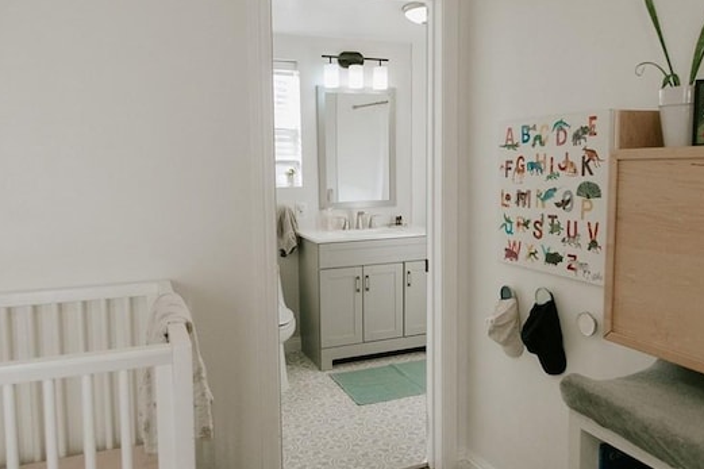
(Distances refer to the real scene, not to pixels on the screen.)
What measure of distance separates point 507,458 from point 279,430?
97 cm

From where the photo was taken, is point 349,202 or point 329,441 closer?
point 329,441

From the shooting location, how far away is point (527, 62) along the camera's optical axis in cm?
201

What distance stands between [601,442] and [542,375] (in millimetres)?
740

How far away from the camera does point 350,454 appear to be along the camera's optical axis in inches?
104

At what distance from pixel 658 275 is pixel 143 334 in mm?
1669

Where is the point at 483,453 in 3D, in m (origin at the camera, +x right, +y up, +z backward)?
(0.59, -0.99, -2.42)

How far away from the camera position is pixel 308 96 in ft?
12.8

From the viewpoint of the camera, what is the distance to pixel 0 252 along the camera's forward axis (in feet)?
5.86

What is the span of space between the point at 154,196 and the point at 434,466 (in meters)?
1.75

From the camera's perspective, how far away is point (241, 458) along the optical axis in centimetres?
214

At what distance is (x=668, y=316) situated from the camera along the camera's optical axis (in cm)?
116

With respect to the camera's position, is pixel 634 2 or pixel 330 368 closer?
pixel 634 2

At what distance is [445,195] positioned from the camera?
2.33m

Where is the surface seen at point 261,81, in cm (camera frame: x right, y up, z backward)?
(-35, 58, -201)

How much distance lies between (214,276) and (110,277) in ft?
1.19

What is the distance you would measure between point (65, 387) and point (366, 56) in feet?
10.2

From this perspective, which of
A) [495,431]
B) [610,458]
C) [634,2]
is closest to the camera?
[610,458]

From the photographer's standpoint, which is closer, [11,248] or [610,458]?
[610,458]

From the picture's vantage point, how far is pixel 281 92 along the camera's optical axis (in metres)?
3.83

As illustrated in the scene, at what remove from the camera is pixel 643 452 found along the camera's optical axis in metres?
1.12

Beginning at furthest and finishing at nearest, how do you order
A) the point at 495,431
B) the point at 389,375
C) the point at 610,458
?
the point at 389,375 > the point at 495,431 > the point at 610,458

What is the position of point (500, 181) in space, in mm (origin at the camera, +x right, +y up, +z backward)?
(606, 215, -2146)
